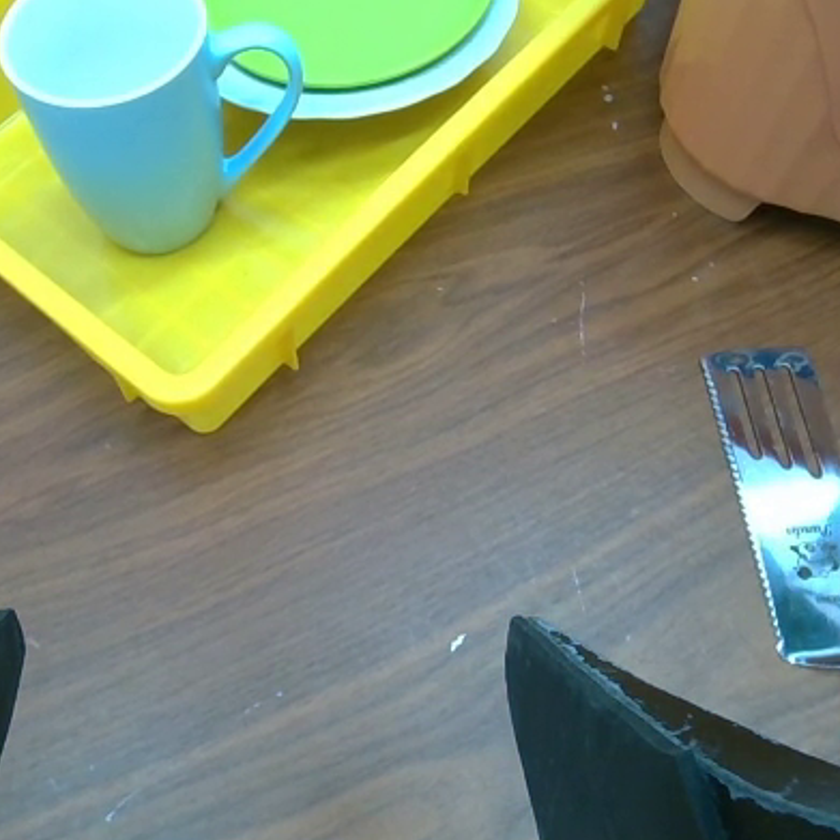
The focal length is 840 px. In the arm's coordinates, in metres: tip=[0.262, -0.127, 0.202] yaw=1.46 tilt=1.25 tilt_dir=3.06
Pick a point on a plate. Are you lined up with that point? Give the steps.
Plate: at (366, 29)
Going straight down, the gripper lands at: (323, 755)
Error right in the image ≈ 0.027 m
Error up in the image ≈ 0.332 m
Image right, in the arm's axes = (cos(yaw), sin(yaw)) = (cos(1.46), sin(1.46)) = (0.111, 0.994)
Image up, in the arm's axes = (-sin(yaw), cos(yaw)) = (-0.994, 0.111)
Move = error right × image right + error up × image up = 0.027 × (0.111, 0.994) + 0.332 × (-0.994, 0.111) = (-0.327, 0.064) m
Target = tip + move = (0.262, -0.127) + (-0.327, 0.064) = (-0.065, -0.063) m
Length of the move = √((-0.327)² + 0.064²) = 0.333 m
Lined up (within 0.02 m)? 0.333 ≥ 0.02, so no
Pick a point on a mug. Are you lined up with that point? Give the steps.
Mug: at (112, 61)
Going straight down, the gripper lands at: (323, 755)
Error right in the image ≈ -0.080 m
Error up in the image ≈ 0.267 m
Image right, in the arm's axes = (cos(yaw), sin(yaw)) = (cos(1.46), sin(1.46)) = (0.111, 0.994)
Image up, in the arm's axes = (-sin(yaw), cos(yaw)) = (-0.994, 0.111)
Move = error right × image right + error up × image up = -0.080 × (0.111, 0.994) + 0.267 × (-0.994, 0.111) = (-0.274, -0.050) m
Target = tip + move = (0.262, -0.127) + (-0.274, -0.050) = (-0.012, -0.177) m
Length of the move = √((-0.274)² + (-0.050)²) = 0.279 m
Lined up (within 0.02 m)? 0.279 ≥ 0.02, so no
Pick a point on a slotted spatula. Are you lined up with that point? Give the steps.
Slotted spatula: at (804, 523)
Going straight down, the gripper lands at: (323, 755)
Error right in the image ≈ 0.198 m
Error up in the image ≈ 0.088 m
Image right, in the arm's axes = (cos(yaw), sin(yaw)) = (cos(1.46), sin(1.46)) = (0.111, 0.994)
Image up, in the arm's axes = (-sin(yaw), cos(yaw)) = (-0.994, 0.111)
Move = error right × image right + error up × image up = 0.198 × (0.111, 0.994) + 0.088 × (-0.994, 0.111) = (-0.065, 0.207) m
Target = tip + move = (0.262, -0.127) + (-0.065, 0.207) = (0.197, 0.080) m
Length of the move = √((-0.065)² + 0.207²) = 0.217 m
Lined up (within 0.02 m)? 0.217 ≥ 0.02, so no
